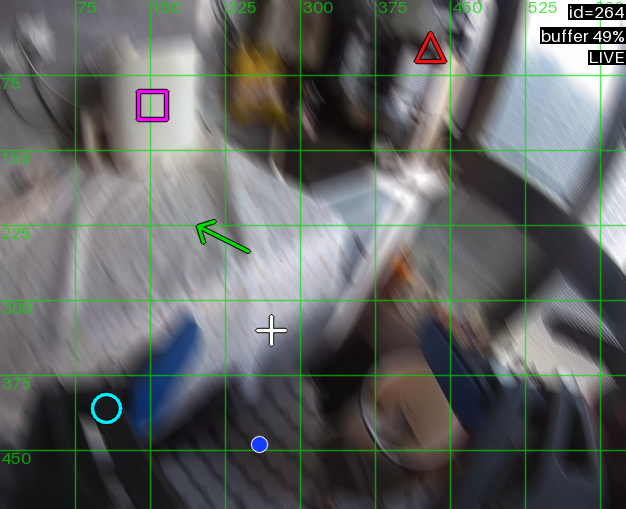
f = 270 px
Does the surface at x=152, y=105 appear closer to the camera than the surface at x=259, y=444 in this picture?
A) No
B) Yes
B
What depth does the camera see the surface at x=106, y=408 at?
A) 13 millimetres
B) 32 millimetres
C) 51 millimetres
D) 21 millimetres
C
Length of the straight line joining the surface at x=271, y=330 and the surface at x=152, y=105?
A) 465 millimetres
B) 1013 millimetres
A
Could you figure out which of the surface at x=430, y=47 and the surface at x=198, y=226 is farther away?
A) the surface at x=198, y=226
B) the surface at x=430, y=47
B
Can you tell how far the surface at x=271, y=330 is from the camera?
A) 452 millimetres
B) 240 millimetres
A
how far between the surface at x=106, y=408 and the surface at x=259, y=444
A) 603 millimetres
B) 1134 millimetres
B
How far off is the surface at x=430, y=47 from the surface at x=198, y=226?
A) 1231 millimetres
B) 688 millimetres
B
